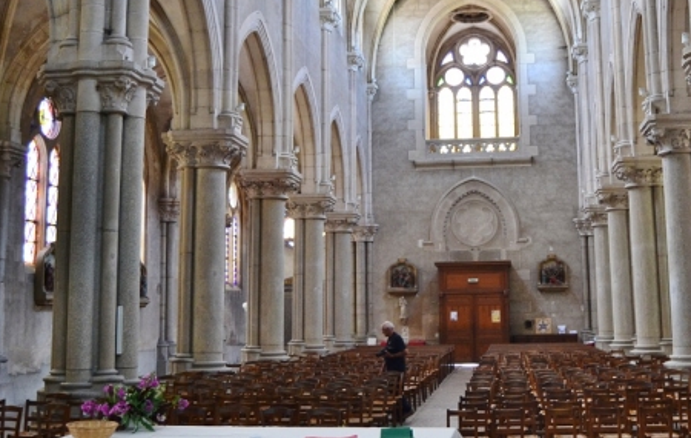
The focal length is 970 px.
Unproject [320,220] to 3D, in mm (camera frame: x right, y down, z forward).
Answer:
(-760, 40, 29841)

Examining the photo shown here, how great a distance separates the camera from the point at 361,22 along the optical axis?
38.2 m

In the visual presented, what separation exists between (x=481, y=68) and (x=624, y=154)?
812 inches

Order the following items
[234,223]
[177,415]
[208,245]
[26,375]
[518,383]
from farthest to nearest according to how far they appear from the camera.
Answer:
1. [234,223]
2. [26,375]
3. [208,245]
4. [518,383]
5. [177,415]

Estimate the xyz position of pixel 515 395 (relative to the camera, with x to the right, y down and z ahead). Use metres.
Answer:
(2.13, 2.22, 12.20)

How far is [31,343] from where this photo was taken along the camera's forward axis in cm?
2379

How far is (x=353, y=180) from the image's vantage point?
3591cm

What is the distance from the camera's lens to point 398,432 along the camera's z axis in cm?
632

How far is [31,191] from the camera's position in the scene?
24.4 metres

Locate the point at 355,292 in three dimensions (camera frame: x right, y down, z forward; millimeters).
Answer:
(416, 2921, 38931)

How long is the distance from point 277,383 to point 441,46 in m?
29.2

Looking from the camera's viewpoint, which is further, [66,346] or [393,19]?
[393,19]

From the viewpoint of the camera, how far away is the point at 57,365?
14167mm

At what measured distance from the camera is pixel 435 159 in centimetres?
4035

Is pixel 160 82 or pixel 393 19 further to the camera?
pixel 393 19

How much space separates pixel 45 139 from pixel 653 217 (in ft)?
49.5

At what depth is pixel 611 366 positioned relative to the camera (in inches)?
739

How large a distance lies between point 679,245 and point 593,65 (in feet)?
46.3

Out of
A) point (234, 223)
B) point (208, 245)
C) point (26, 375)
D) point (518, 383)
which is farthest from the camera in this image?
point (234, 223)

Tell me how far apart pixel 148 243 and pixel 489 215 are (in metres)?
14.9

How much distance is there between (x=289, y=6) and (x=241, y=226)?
1607 cm

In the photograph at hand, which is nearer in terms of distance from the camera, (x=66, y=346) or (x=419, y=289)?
(x=66, y=346)

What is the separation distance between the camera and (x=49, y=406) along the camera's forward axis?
12.2m
